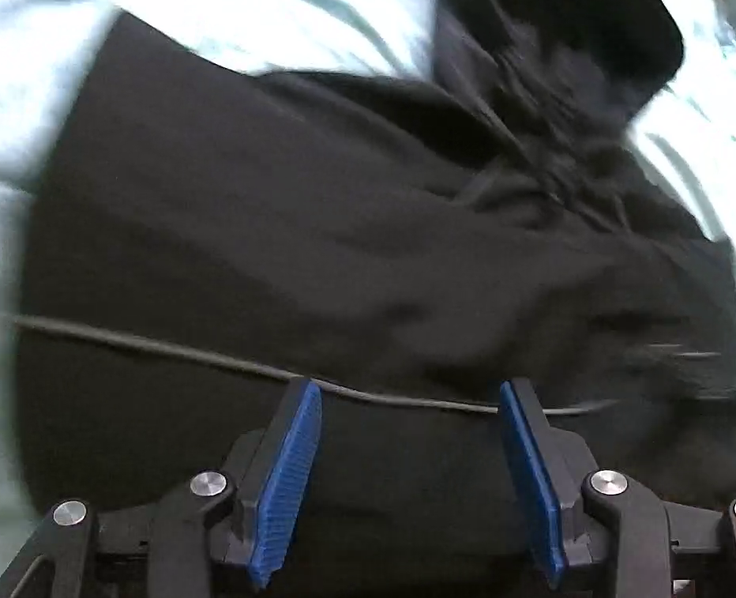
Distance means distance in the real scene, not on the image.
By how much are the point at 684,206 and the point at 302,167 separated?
14.96 inches

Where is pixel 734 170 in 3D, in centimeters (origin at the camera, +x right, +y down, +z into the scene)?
(46.8, -15.6, 47.6)

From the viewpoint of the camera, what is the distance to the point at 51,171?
8.24 inches

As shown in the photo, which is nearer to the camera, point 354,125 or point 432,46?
point 354,125

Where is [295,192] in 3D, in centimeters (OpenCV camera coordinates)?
(-3.8, -5.5, 24.9)

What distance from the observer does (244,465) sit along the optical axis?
8.6 cm

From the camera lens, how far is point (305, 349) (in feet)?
0.736

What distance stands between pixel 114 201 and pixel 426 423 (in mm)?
190

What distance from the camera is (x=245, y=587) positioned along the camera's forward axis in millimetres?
68

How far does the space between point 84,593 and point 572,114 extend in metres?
0.407

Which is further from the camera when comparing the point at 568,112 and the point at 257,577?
the point at 568,112

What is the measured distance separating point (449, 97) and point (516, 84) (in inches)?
2.72

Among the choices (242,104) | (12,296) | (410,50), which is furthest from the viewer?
(410,50)

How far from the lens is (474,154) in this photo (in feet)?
1.005

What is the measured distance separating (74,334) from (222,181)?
10.6cm

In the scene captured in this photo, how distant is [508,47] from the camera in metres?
0.322

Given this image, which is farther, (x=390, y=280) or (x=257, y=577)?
(x=390, y=280)

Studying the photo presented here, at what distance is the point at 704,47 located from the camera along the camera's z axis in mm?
538

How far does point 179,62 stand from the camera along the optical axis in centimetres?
25.0

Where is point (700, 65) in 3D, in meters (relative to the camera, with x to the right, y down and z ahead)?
(0.473, -0.329, 0.516)

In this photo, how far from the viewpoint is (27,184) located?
0.671 ft

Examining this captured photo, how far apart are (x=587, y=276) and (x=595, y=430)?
106 millimetres

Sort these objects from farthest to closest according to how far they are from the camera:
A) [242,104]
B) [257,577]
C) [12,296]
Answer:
1. [242,104]
2. [12,296]
3. [257,577]
